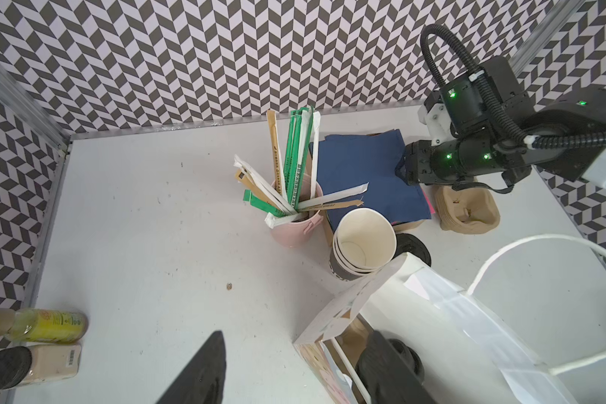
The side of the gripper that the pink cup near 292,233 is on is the right.
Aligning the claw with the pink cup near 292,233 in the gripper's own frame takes 2 centimetres to the right and 17 centimetres down.
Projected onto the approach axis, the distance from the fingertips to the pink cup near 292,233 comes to 31 centimetres.
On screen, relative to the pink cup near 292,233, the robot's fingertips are lower.
